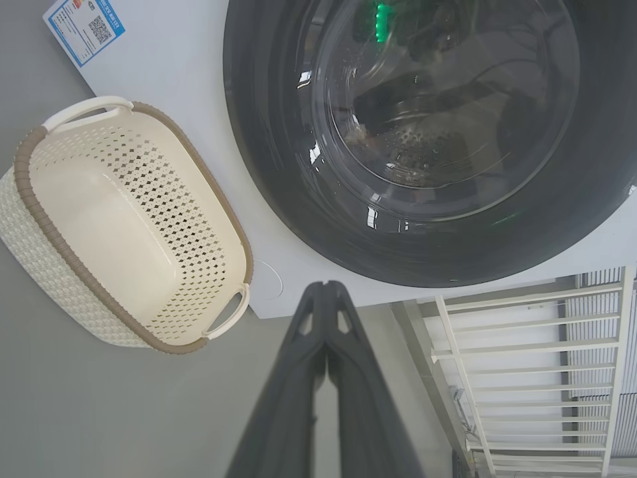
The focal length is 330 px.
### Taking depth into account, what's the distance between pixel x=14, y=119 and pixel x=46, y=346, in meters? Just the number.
0.265

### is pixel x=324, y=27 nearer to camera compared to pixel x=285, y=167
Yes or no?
yes

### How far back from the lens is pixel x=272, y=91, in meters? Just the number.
0.360

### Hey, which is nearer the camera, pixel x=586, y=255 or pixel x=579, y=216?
pixel x=579, y=216

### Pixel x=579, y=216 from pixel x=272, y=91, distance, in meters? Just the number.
0.367

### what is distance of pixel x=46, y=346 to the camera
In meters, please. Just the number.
0.364

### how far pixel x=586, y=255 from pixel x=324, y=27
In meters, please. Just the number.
0.427

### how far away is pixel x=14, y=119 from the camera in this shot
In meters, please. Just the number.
0.377

